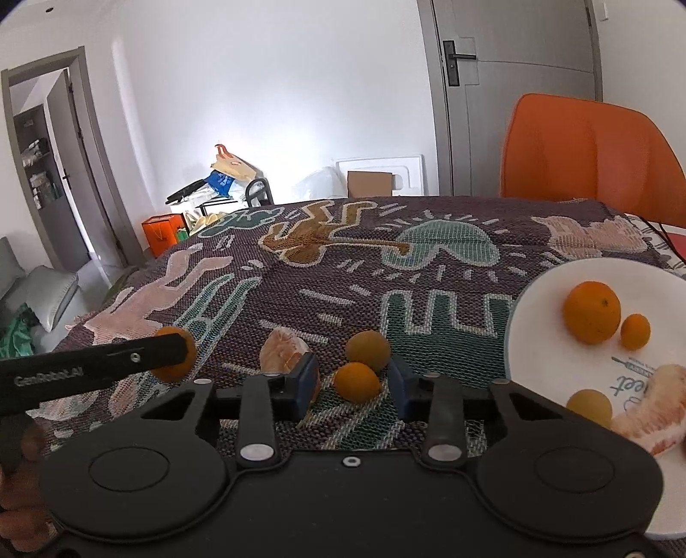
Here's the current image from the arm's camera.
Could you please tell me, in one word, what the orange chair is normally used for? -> Sitting
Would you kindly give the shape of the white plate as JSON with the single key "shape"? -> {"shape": "round"}
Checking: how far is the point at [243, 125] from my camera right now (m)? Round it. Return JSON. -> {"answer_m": 1.7}
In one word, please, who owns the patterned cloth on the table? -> Unknown
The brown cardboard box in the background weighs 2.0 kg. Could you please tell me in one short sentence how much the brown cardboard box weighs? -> The brown cardboard box weighs 2.0 kg.
